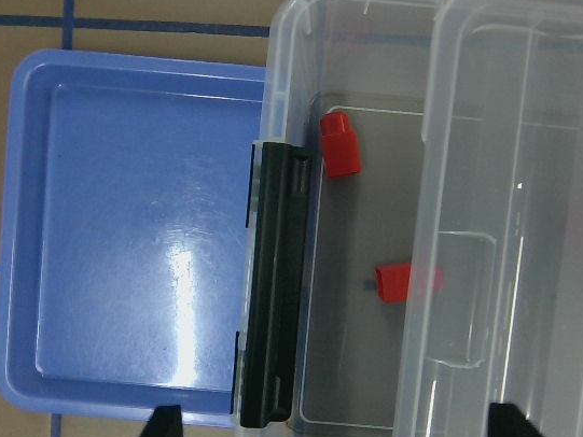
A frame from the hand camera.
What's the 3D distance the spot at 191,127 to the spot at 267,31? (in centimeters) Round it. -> 12 centimeters.
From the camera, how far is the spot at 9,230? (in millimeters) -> 458 millimeters.
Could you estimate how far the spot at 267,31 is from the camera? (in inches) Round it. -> 19 inches.
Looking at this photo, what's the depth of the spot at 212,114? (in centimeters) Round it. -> 48 centimeters.
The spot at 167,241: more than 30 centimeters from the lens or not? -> Yes.
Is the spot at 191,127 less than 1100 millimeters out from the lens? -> Yes.
